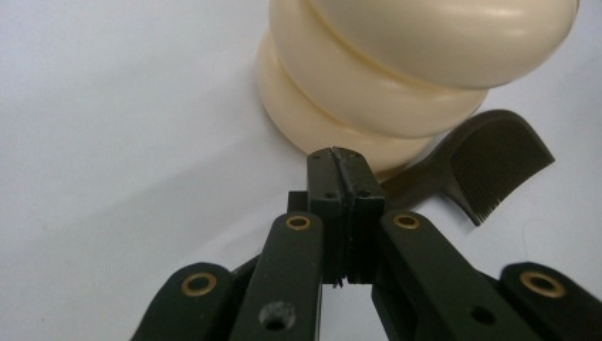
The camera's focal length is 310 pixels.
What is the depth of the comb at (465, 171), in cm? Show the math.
Real size ≈ 4.7 cm
Opposite edges: (443, 141), (493, 208)
Size in pixels = √((493 - 443)² + (208 - 141)²) = 84 px
Depth = focal length × real size / size in pixels = 310 × 4.7 / 84 = 17.3 cm
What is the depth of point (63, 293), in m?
0.107
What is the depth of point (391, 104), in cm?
11.0
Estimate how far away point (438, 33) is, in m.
0.084
